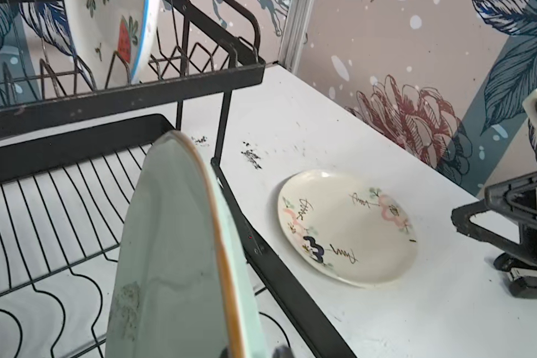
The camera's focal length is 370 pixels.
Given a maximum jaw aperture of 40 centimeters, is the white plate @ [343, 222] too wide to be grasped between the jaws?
no
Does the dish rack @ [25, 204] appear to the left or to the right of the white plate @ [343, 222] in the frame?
left
